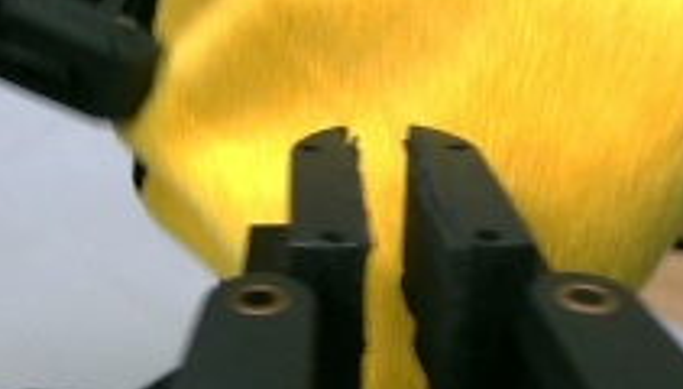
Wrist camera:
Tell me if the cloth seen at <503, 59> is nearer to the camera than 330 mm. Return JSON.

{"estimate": true}

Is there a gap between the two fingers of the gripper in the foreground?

Yes, there is a narrow gap between them.

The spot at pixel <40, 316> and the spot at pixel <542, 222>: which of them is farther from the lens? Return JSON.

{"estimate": "spot at pixel <40, 316>"}

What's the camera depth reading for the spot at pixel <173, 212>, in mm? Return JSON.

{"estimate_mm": 179}

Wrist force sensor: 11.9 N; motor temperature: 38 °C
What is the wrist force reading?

11.9 N

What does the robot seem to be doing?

Handling or folding a piece of fabric.

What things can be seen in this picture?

A yellow cloth, a black gripper with two fingers, another black mechanical part at the upper left, and a pale grey surface.

